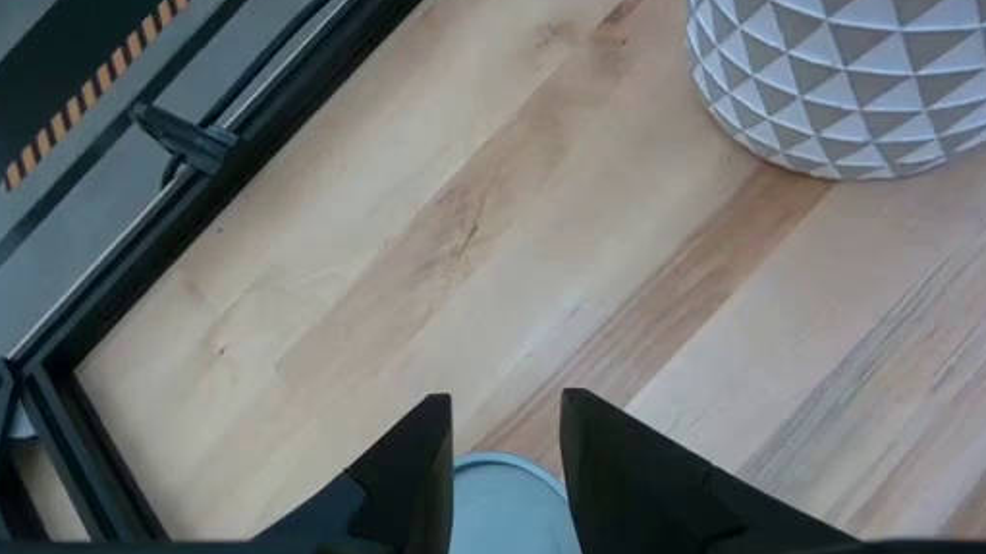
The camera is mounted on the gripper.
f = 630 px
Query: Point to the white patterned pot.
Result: 863,55
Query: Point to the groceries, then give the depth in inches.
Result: Not found.
